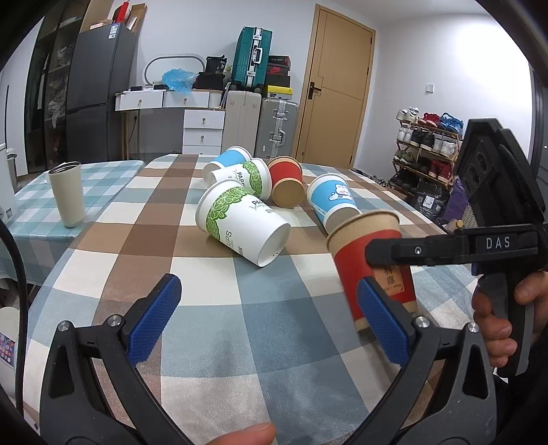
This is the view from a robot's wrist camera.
From the camera's viewpoint, is the spot at column 333, row 83 closer in than the spot at column 272, row 314?

no

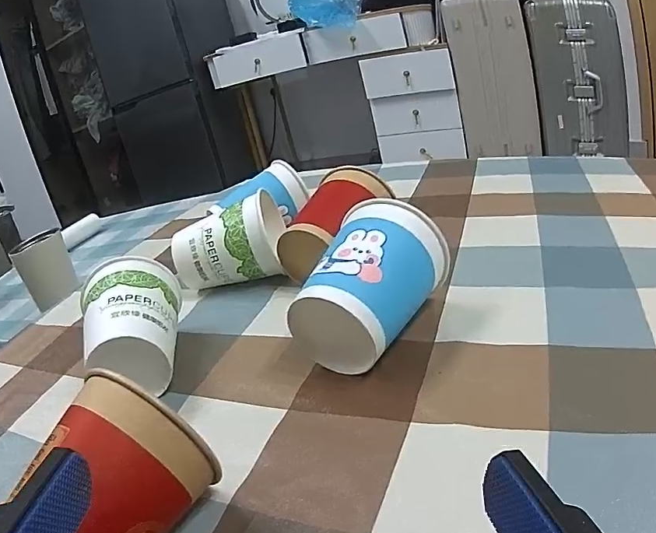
From the camera's viewpoint, is the spot at column 593, row 345 closer in than the spot at column 303, row 510?

no

